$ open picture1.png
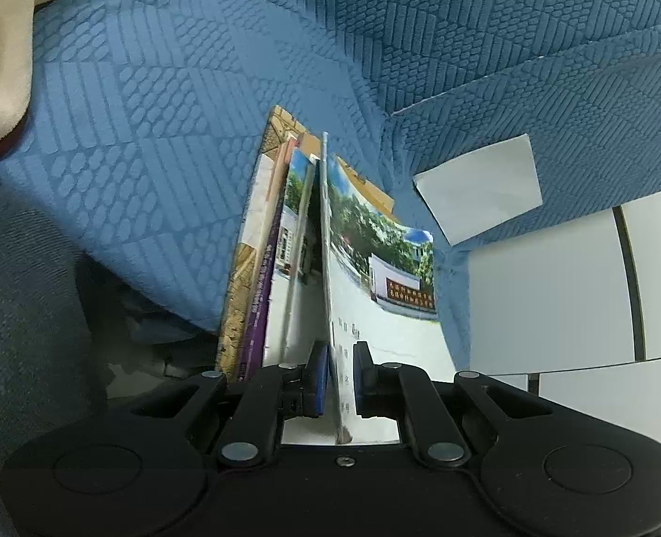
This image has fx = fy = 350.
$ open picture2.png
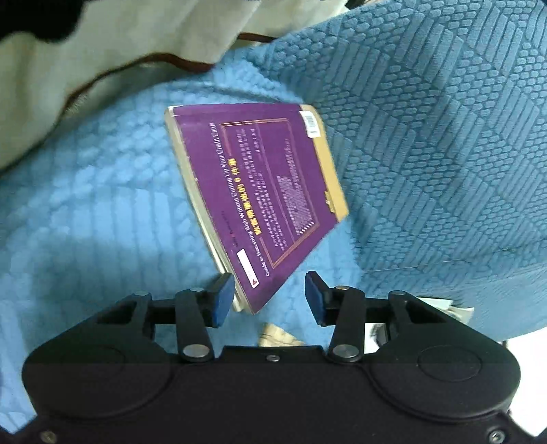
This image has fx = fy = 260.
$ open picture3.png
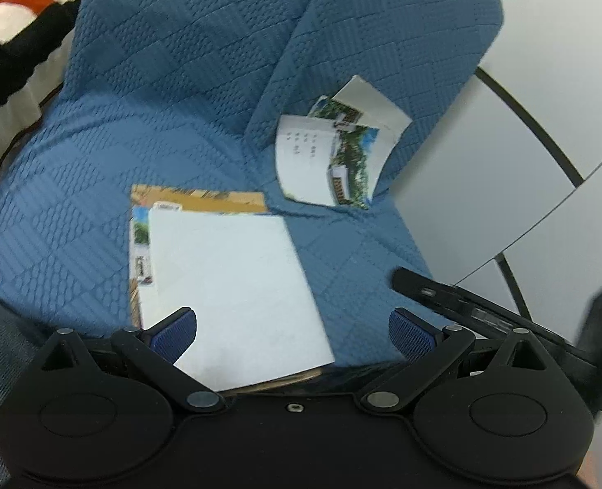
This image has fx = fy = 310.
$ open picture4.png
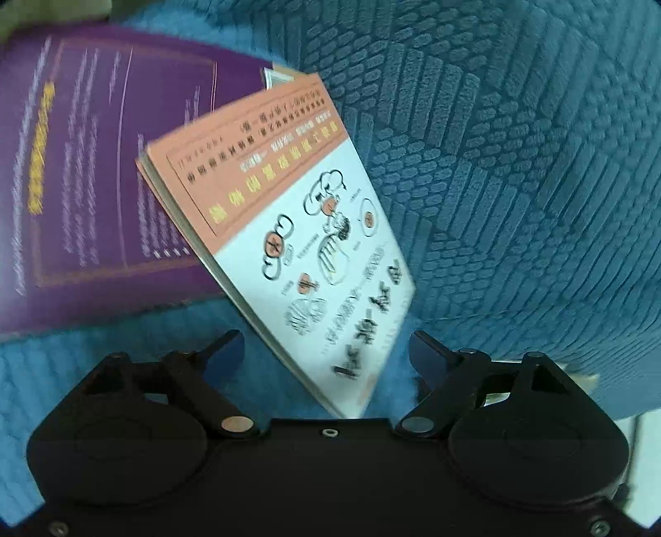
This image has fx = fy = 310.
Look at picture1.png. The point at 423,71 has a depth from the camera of 42 cm.
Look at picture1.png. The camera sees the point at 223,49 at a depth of 26 cm.
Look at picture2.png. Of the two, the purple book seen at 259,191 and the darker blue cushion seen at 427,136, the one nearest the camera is the purple book.
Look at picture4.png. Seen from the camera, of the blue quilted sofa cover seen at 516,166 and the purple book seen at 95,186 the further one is the blue quilted sofa cover.
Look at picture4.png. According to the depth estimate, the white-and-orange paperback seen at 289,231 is 16 cm from the camera.
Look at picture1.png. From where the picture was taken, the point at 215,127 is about 25 cm away.
